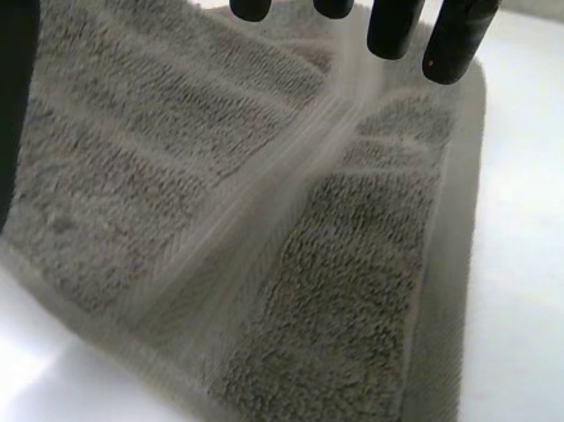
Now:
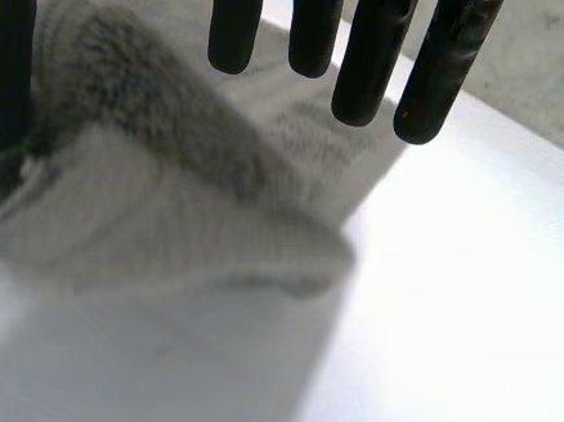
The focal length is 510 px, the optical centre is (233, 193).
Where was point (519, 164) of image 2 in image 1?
out of view
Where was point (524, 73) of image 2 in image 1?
out of view
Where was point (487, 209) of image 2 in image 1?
out of view
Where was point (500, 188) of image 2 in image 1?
out of view
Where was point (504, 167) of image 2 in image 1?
out of view
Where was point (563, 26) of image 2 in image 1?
out of view
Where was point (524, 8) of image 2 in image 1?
out of view
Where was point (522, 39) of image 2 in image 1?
out of view
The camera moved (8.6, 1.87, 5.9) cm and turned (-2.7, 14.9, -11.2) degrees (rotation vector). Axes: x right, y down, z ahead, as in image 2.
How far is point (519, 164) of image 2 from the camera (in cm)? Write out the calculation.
Match in image 1: out of view, so can't triangulate
Estimated depth ~ 51.9 cm
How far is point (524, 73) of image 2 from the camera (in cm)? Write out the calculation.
Match in image 1: out of view, so can't triangulate
Estimated depth ~ 56.7 cm
